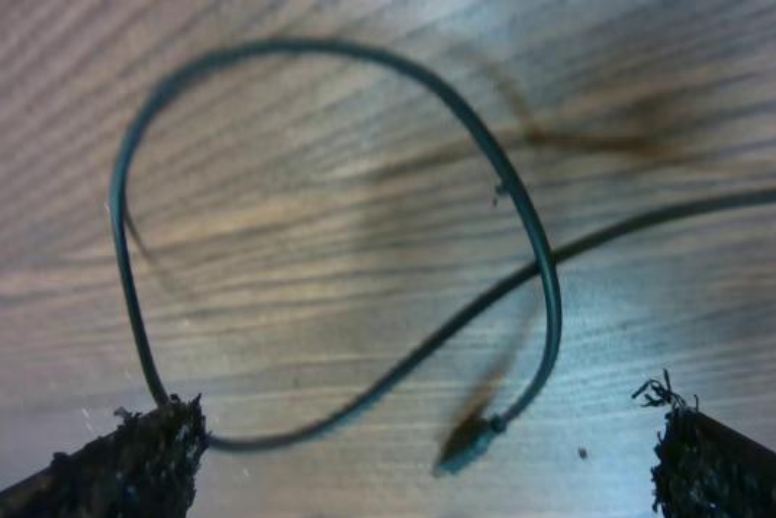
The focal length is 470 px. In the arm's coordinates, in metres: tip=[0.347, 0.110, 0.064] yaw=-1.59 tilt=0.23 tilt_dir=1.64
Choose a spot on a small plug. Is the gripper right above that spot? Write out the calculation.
Small plug: pixel (467, 443)
Going straight down, the gripper lands at: (485, 273)
Error right in the picture ≈ -0.004 m
Error up in the picture ≈ -0.079 m
Picture right, in the arm's axes = (cos(yaw), sin(yaw)) = (cos(-1.59), sin(-1.59)) = (-0.019, -1.000)
Picture up, in the arm's axes = (-sin(yaw), cos(yaw)) = (1.000, -0.019)
Move = error right × picture right + error up × picture up = -0.004 × (-0.019, -1.000) + (-0.079) × (1.000, -0.019) = (-0.079, 0.006) m
Goal = tip + move = (0.347, 0.110) + (-0.079, 0.006) = (0.268, 0.116) m
Length of the move = √((-0.079)² + 0.006²) = 0.079 m
Lined up (within 0.02 m)? 0.079 ≥ 0.02, so no
